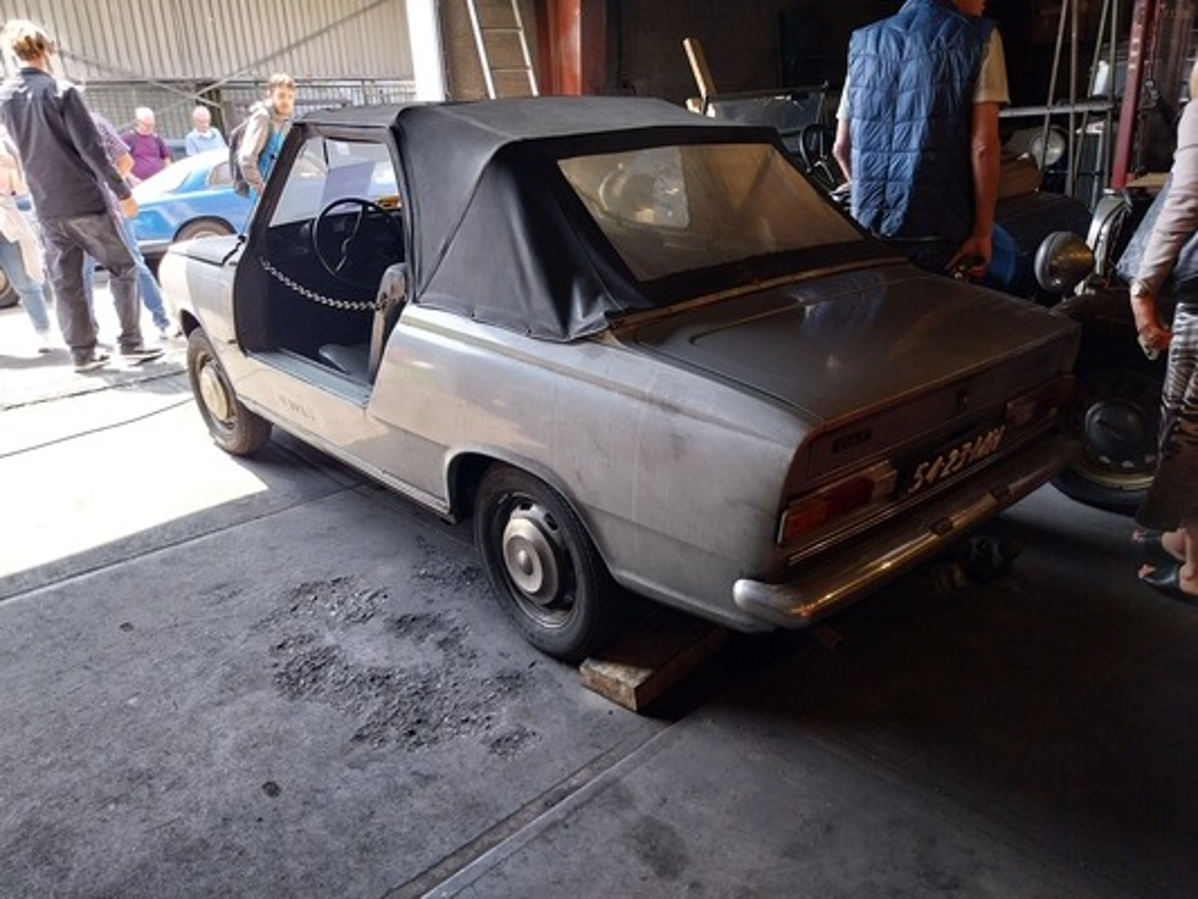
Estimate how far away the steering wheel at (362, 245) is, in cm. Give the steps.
Edges: (356, 197), (356, 289)
Physical size ~ 36.0 cm
Size in the image = 289 - 197 = 92 px
Focal length ~ 900 px
Depth = focal length * physical size / size in the image = 900 * 36.0 / 92 = 352.2 cm
